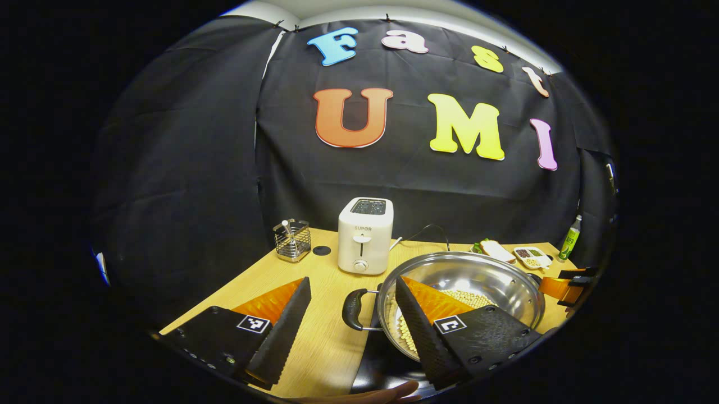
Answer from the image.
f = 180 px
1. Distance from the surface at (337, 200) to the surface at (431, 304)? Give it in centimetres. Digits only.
60.8
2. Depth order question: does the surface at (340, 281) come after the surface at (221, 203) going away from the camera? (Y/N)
N.
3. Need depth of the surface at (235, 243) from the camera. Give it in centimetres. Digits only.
59.2
